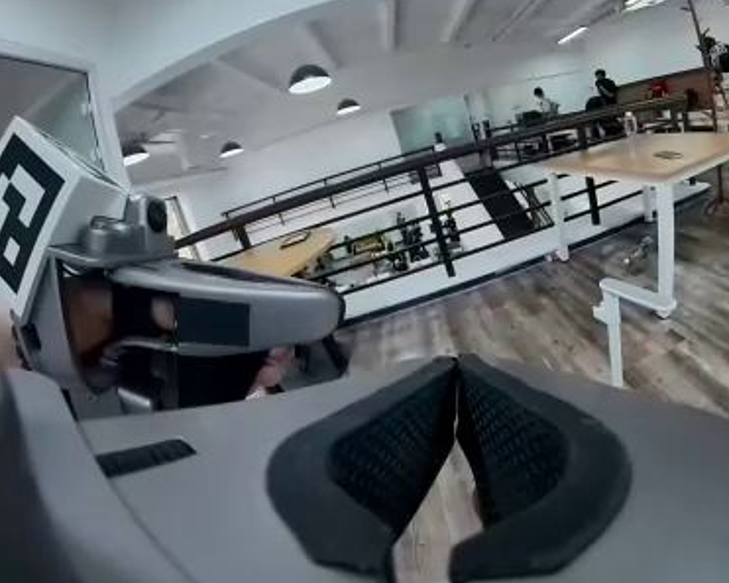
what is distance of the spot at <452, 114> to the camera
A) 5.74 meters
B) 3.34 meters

A

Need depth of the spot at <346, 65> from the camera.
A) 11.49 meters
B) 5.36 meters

B

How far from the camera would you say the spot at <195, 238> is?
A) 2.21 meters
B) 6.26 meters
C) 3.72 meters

A

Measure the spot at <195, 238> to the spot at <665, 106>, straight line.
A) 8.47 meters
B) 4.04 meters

B

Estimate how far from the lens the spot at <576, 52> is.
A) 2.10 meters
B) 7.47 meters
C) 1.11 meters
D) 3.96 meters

D

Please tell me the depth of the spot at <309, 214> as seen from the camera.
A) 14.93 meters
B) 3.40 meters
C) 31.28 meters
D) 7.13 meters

D

